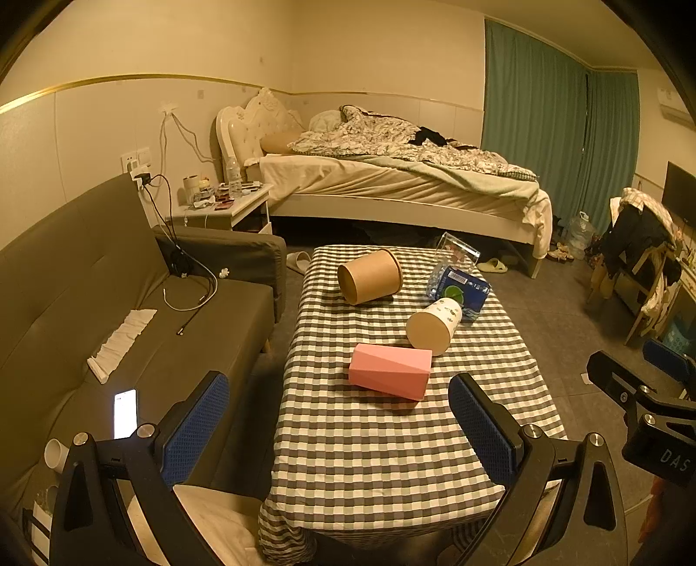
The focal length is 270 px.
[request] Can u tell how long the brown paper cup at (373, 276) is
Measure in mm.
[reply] Around 110mm
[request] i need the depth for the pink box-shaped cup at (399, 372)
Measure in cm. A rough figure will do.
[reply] Around 29cm
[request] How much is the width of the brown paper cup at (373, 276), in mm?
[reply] Around 75mm
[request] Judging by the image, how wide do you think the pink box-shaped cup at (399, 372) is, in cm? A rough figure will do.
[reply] Around 6cm
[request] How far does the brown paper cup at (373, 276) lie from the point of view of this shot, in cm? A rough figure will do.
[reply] Around 43cm
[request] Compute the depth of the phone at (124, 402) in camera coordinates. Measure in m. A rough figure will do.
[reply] Around 0.46m
